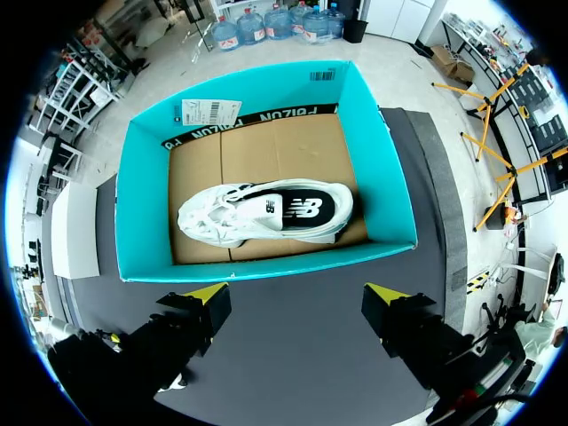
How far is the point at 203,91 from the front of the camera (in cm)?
22.1

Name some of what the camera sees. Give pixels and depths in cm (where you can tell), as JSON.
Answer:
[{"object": "paper tag", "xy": [211, 110], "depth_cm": 27.1}, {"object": "teal shoebox", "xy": [267, 267]}]

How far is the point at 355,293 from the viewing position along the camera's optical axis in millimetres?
316

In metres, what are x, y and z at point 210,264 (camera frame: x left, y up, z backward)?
(0.154, -0.081, -0.302)

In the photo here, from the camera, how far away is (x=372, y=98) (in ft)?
0.628

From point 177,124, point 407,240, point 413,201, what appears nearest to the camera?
point 407,240

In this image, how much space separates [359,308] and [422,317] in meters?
0.293

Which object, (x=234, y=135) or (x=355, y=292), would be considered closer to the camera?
(x=355, y=292)

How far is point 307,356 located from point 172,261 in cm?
33.9

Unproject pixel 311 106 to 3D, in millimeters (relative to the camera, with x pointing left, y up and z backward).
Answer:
(-29, 220, -318)

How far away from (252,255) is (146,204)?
22.8cm

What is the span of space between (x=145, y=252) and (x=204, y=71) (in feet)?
6.757

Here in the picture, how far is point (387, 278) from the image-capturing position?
0.317 metres

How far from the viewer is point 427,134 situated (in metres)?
0.352

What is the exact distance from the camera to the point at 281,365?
0.984 feet

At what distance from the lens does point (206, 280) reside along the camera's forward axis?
0.545 ft

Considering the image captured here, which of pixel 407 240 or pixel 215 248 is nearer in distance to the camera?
pixel 407 240

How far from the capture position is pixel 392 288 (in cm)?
31.4
